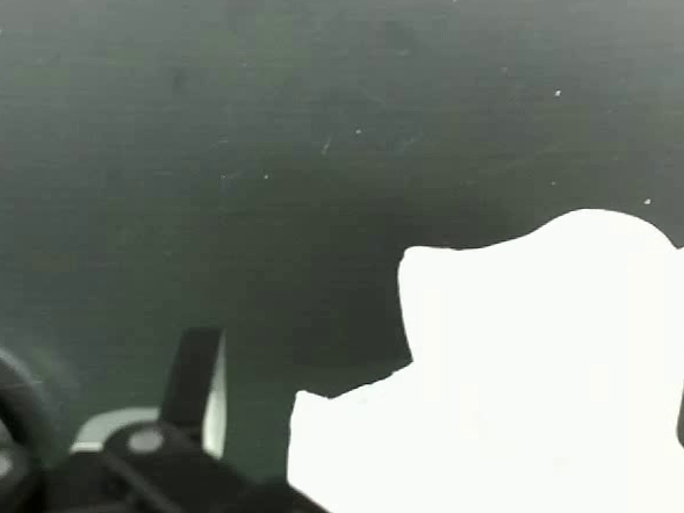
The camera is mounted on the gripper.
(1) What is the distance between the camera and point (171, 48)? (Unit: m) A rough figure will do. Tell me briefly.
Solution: Measured from the camera, point (171, 48) is 0.35 metres away.
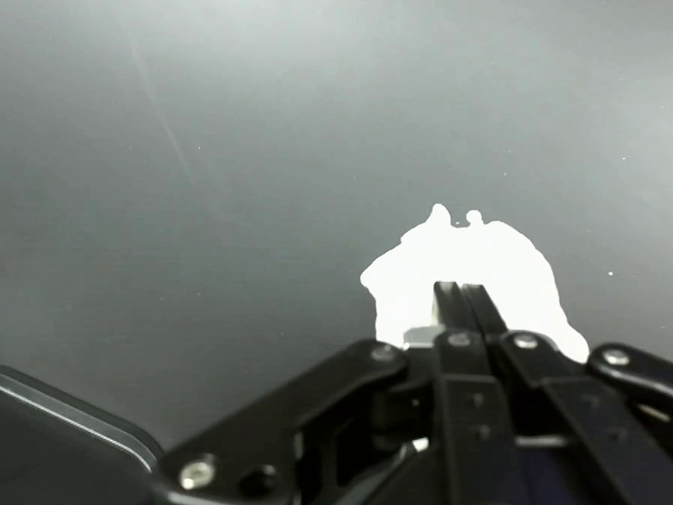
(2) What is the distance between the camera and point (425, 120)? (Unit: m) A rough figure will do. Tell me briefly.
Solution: Measured from the camera, point (425, 120) is 0.44 metres away.
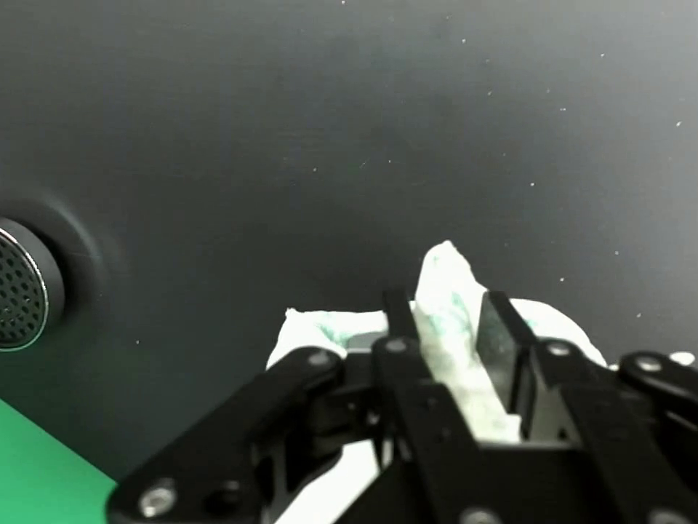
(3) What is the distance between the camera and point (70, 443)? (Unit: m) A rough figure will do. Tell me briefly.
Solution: Measured from the camera, point (70, 443) is 0.42 metres away.
